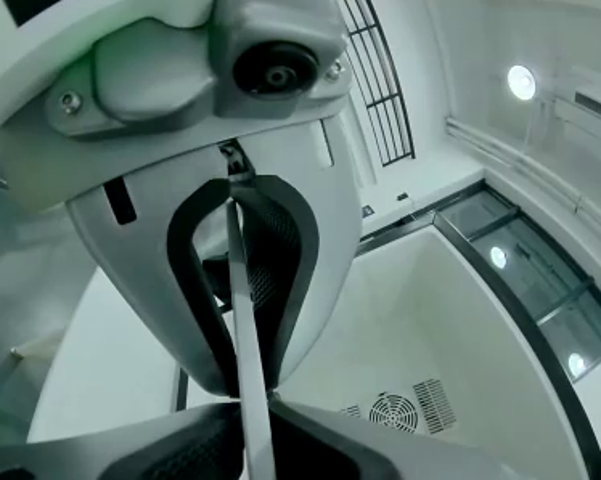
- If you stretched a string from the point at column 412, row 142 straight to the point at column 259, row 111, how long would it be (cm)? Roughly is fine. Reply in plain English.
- The distance is about 540 centimetres.
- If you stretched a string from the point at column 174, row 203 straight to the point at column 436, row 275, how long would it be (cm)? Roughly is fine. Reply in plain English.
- The distance is about 37 centimetres.
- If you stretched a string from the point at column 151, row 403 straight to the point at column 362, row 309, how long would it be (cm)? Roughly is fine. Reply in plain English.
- The distance is about 37 centimetres.
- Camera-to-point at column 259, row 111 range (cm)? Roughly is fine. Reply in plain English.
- 8 centimetres or so.
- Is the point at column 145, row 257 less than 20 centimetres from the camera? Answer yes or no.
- yes
